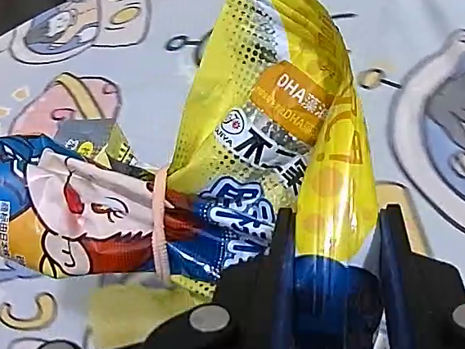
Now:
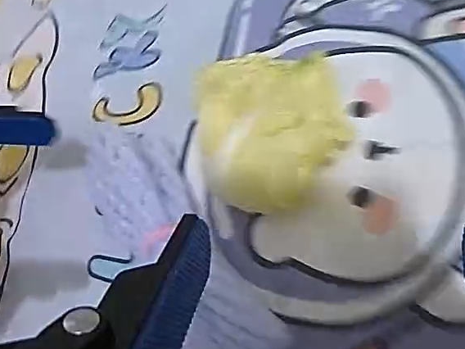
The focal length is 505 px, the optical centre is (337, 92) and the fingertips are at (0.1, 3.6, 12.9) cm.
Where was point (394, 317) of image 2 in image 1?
out of view
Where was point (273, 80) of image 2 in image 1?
[150, 305]
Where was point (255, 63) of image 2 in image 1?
[133, 287]
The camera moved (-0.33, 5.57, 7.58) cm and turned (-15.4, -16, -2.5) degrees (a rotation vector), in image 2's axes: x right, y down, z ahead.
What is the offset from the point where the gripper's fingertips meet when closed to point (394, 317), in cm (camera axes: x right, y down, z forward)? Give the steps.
Match in image 1: out of view, so can't triangulate
Depth ≈ 17.9 cm
Right of the camera ≈ 2.2 cm
Down from the camera ≈ 8.6 cm
Offset = (right, down, depth) - fingertips = (2.2, 8.6, 17.9) - (0.1, 3.6, 12.9) = (2.1, 5.0, 5.0) cm
Would closing now pinch that exact spot? no
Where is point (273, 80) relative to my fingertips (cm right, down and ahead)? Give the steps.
Match in image 1: (150, 305)
Lens distortion: too large to triangulate
Depth ≈ 23.9 cm
Right of the camera = (x - centre x) * depth / focal length = (273 - 337) * 23.9 / 505 = -3.0 cm
Down from the camera = (y - centre y) * depth / focal length = (80 - 92) * 23.9 / 505 = -0.6 cm
Offset = (right, down, depth) - fingertips = (-3.0, -0.6, 23.9) - (0.1, 3.6, 12.9) = (-3.1, -4.2, 11.0) cm
Would closing now pinch that exact spot? no
